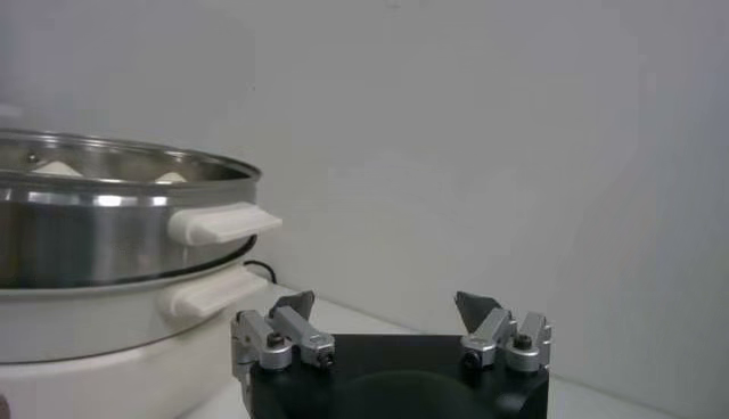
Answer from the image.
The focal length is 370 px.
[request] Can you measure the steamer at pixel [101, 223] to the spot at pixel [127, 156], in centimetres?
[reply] 28.2
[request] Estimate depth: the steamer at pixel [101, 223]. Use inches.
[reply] 9.4
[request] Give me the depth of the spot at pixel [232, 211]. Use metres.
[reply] 0.298
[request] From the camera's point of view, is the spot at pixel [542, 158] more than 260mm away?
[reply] yes
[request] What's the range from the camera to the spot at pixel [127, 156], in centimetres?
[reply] 47.2
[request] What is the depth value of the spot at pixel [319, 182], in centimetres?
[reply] 60.8
